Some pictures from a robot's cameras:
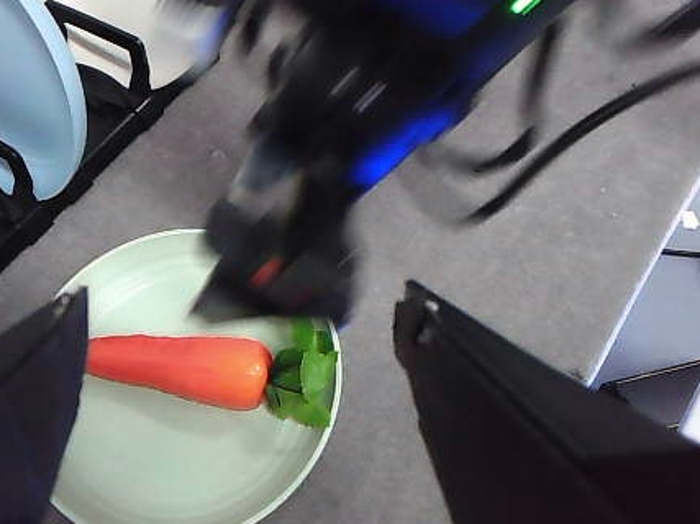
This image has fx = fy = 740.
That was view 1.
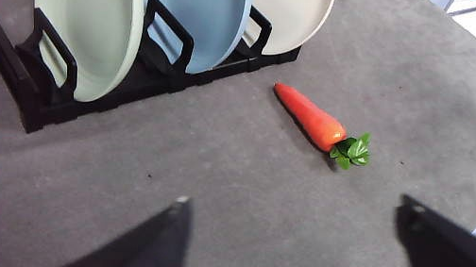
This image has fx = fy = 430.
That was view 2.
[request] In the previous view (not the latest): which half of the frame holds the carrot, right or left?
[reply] left
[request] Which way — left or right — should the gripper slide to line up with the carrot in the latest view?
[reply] right
